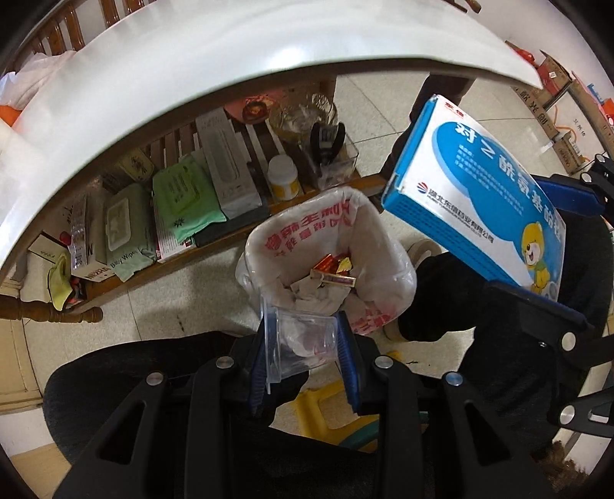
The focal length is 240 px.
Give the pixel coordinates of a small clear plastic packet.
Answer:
(303, 338)

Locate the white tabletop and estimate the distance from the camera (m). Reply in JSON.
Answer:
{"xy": [192, 77], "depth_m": 0.072}

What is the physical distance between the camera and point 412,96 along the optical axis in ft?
2.345

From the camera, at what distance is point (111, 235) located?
0.331m

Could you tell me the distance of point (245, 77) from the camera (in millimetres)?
78

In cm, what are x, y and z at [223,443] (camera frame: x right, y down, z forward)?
(-2.0, 4.7, 4.4)

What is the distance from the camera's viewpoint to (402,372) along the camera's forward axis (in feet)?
0.230

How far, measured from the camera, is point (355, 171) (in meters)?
0.438

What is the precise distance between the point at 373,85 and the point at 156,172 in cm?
83.3

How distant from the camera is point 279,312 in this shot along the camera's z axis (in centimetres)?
11.6

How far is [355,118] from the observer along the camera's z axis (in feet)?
2.215

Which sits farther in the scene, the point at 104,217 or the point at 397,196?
the point at 104,217

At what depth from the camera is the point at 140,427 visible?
4.1cm

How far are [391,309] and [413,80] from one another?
1.026 metres

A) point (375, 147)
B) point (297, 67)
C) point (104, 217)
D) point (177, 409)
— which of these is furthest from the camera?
point (375, 147)

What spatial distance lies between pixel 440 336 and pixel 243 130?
61.1 cm

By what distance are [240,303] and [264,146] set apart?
0.372m

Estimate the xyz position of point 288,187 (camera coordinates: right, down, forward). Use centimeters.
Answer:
(-2.7, -11.7, 37.4)

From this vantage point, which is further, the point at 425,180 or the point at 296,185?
the point at 296,185

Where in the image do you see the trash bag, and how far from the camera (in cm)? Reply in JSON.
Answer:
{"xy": [330, 250], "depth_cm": 51.8}
